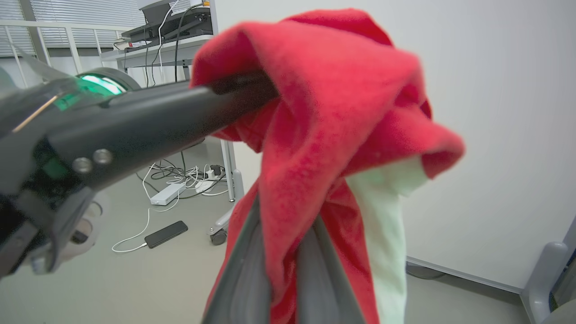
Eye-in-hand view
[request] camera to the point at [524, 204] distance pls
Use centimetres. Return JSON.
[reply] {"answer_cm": 47.0}
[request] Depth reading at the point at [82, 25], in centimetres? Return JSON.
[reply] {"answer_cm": 199.2}
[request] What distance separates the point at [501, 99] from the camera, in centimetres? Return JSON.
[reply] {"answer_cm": 43.2}
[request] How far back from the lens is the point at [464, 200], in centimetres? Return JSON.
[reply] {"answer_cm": 53.1}
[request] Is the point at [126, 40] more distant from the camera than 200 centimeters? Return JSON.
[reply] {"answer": false}
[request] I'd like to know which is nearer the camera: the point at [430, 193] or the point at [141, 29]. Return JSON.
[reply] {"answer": "point at [430, 193]"}
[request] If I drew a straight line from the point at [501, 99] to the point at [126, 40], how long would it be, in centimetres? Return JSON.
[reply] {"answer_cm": 182.7}
